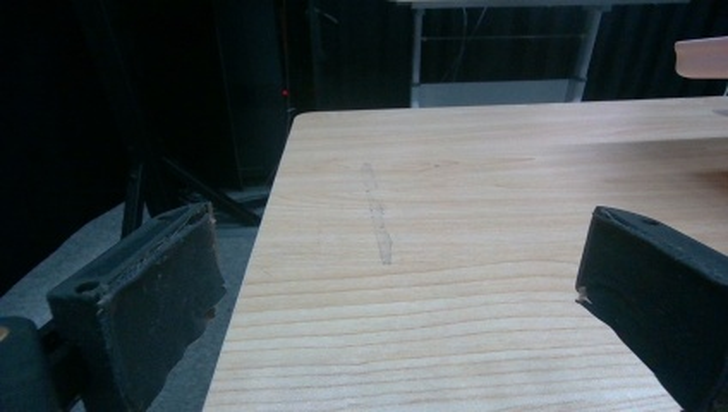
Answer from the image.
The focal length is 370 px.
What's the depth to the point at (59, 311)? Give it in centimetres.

5.7

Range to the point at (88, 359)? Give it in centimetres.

5.9

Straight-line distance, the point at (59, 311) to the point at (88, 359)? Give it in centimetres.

0.9

